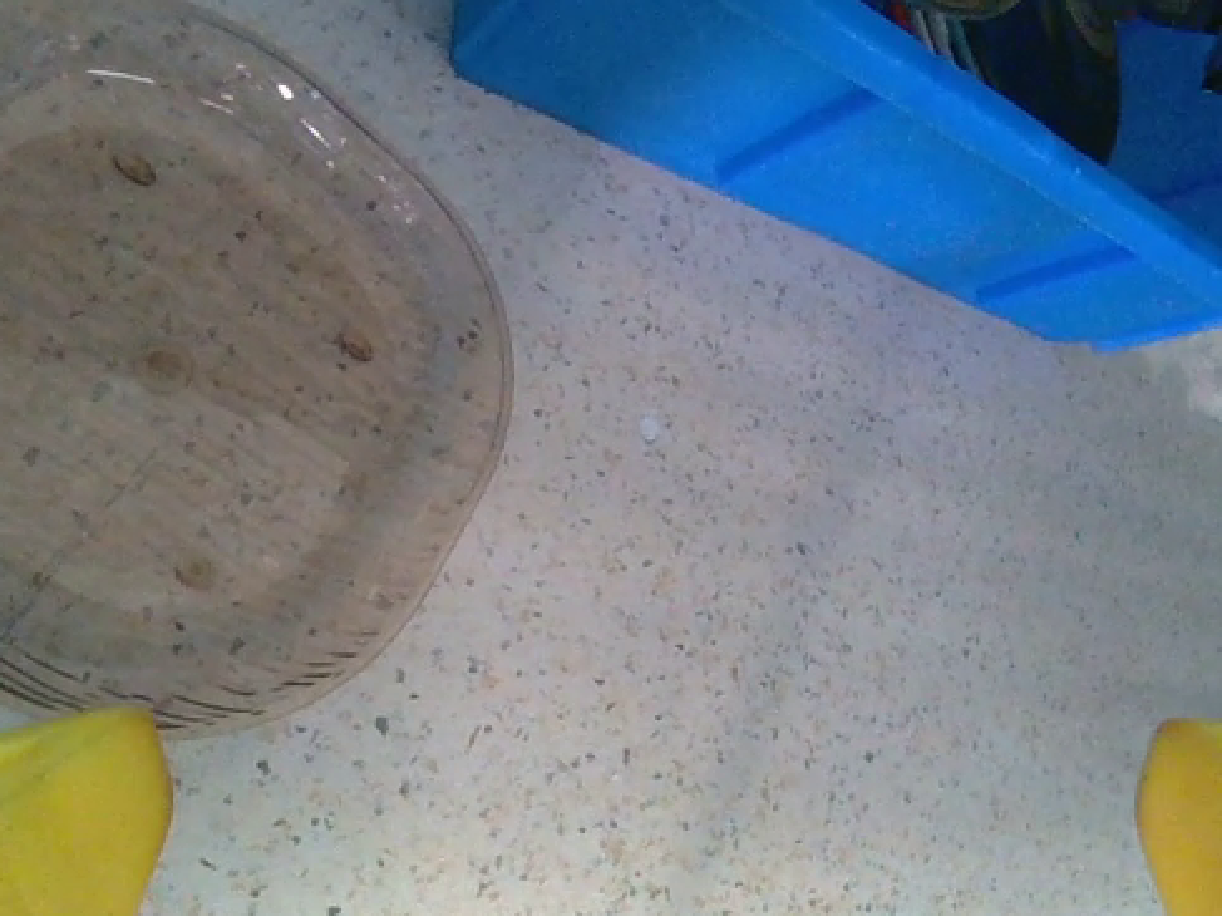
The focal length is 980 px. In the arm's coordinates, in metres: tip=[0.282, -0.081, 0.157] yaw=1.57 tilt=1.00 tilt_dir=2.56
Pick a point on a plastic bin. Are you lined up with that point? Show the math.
Plastic bin: at (621, 8)
Where the gripper would land if lowered straight down: (222, 737)
Error right in the picture ≈ 0.057 m
Error up in the picture ≈ 0.168 m
Picture right, in the arm's axes = (cos(yaw), sin(yaw)) = (cos(1.57), sin(1.57)) = (0.001, 1.000)
Picture up, in the arm's axes = (-sin(yaw), cos(yaw)) = (-1.000, 0.001)
Move = error right × picture right + error up × picture up = 0.057 × (0.001, 1.000) + 0.168 × (-1.000, 0.001) = (-0.168, 0.057) m
Target = tip + move = (0.282, -0.081) + (-0.168, 0.057) = (0.114, -0.024) m
Length of the move = √((-0.168)² + 0.057²) = 0.177 m
Lined up (within 0.02 m)? 0.177 ≥ 0.02, so no
